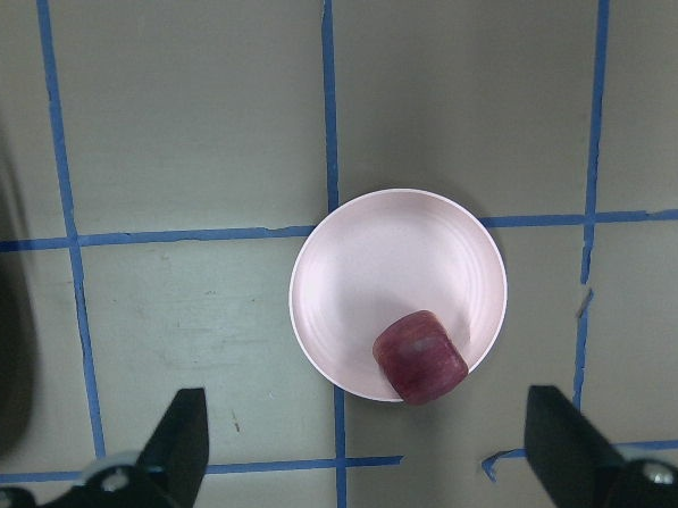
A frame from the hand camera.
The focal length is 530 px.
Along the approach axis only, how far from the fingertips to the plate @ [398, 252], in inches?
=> 13.3
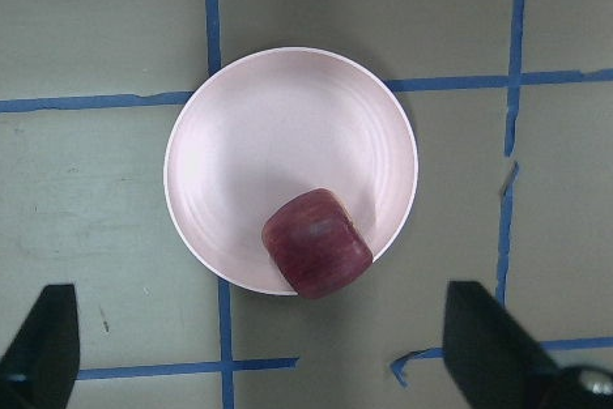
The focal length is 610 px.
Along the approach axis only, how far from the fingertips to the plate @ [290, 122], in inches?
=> 13.1
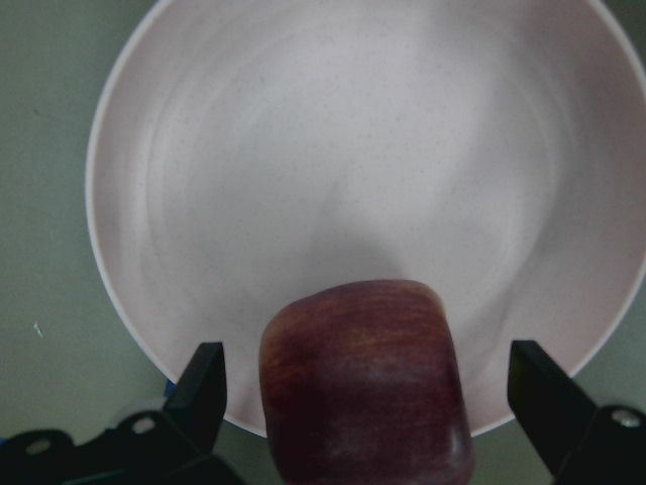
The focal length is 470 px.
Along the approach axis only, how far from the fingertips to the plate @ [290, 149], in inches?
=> 1.2
